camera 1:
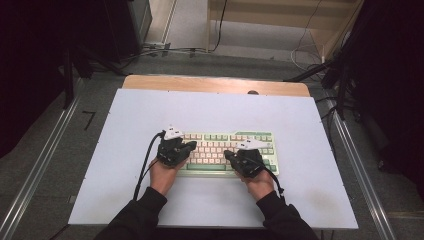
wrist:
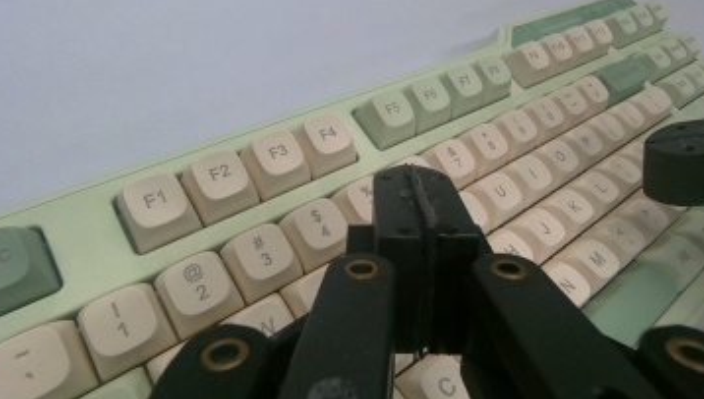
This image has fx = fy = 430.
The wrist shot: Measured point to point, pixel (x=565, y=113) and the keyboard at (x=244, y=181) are 139 millimetres apart.
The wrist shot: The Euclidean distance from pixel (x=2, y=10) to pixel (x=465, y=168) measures 216 millimetres.
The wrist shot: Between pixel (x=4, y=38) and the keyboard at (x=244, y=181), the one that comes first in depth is the keyboard at (x=244, y=181).
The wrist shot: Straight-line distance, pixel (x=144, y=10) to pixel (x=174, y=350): 182 millimetres.
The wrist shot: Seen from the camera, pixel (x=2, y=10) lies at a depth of 194 millimetres.
